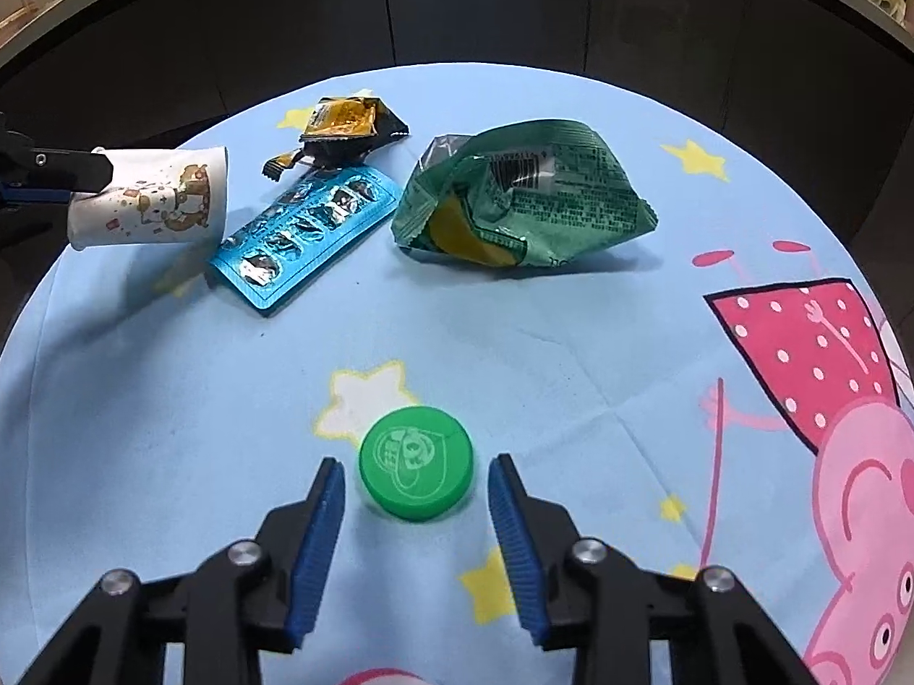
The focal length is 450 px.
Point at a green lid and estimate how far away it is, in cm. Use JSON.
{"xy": [415, 460], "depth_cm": 13.6}
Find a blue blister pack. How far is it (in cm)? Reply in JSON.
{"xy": [327, 209], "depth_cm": 21.0}
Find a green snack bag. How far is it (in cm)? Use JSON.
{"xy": [539, 193], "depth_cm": 17.8}
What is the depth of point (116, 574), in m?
0.06
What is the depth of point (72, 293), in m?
0.22
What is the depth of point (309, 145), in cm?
22.8
